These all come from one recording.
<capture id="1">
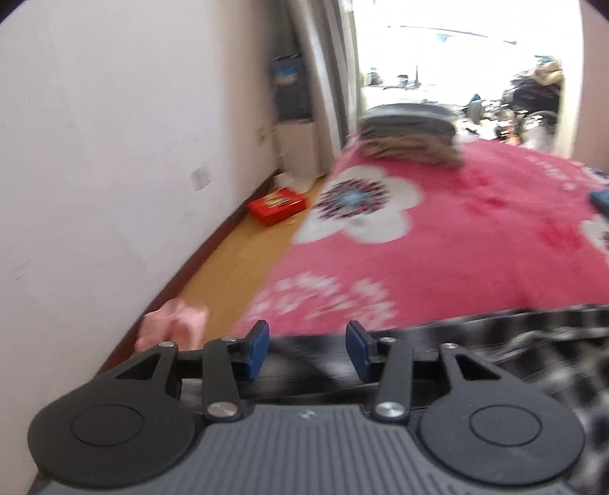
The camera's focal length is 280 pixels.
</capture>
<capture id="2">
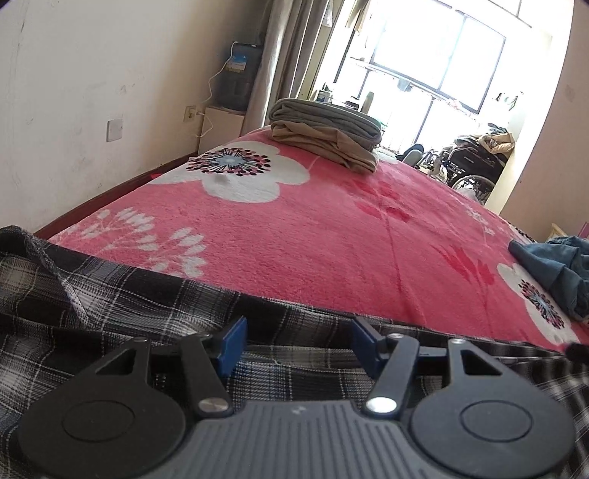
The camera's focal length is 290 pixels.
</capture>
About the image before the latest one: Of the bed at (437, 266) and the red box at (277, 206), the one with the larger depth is the red box.
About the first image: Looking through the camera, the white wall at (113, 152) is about 69.5 cm away.
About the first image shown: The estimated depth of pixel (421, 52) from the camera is 220.5 cm.
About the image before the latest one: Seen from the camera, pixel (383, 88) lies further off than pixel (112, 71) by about 120.8 cm.
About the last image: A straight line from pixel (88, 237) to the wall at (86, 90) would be 88.0 cm long.
